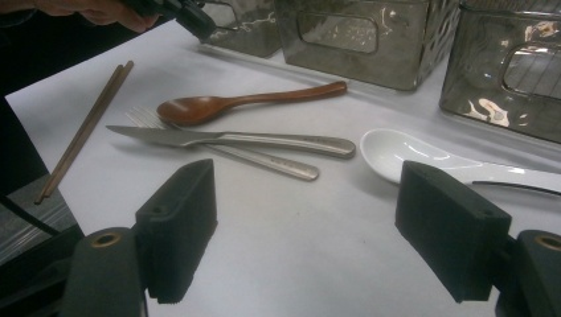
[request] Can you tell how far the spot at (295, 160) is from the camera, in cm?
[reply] 22.0cm
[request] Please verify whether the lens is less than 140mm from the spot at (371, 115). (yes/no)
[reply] no
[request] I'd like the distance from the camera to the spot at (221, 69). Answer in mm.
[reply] 353mm
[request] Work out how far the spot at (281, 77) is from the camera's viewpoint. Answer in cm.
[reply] 31.1cm
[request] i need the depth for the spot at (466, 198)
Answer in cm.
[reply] 7.2cm
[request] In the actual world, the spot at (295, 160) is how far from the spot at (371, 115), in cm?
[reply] 7.6cm
